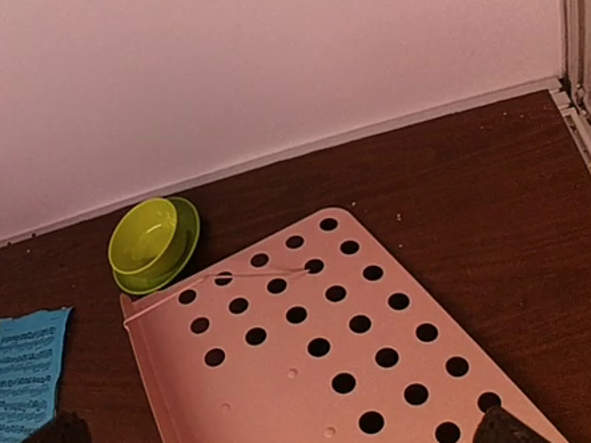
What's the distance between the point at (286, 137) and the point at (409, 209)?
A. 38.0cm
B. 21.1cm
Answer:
B
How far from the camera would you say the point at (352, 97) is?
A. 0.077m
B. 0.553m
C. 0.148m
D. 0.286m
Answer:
B
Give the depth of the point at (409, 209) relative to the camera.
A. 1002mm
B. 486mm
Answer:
B
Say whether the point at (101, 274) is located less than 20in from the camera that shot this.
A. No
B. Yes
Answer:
A
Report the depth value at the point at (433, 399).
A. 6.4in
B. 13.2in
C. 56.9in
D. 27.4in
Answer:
B
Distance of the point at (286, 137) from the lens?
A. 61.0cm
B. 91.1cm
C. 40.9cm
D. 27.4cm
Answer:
A
